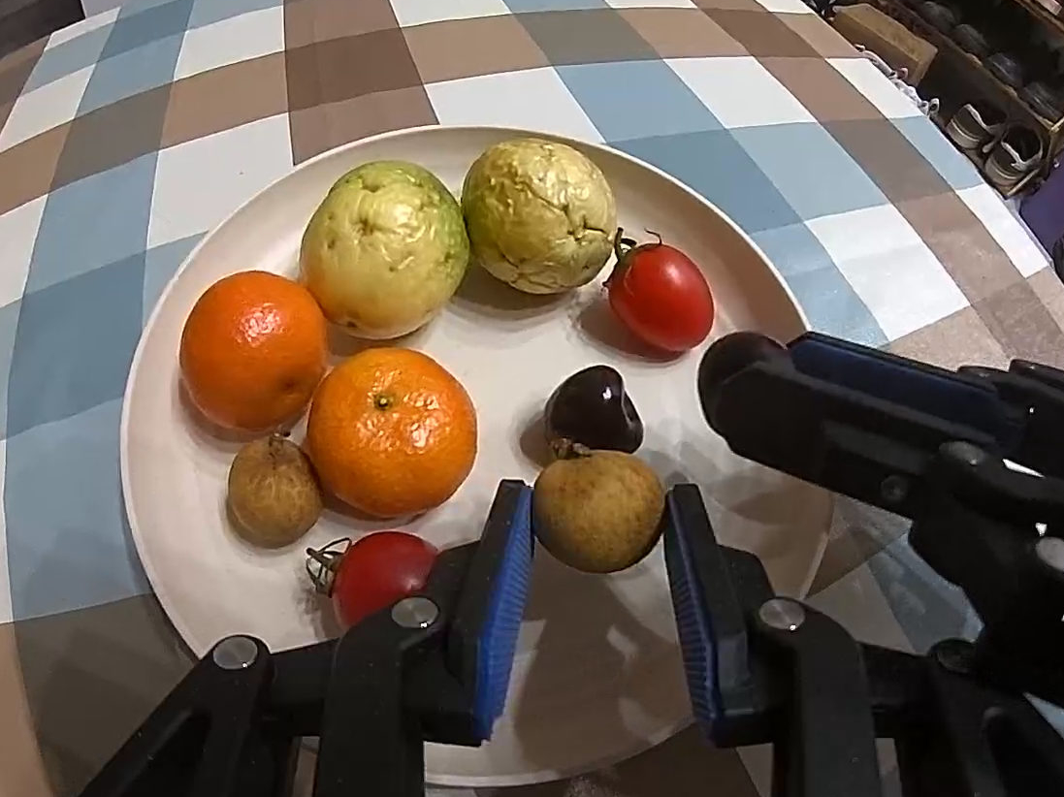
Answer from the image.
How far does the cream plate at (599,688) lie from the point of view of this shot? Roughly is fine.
about 15 centimeters

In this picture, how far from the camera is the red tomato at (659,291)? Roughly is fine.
about 19 centimeters

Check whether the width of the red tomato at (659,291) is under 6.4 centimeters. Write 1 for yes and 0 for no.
1

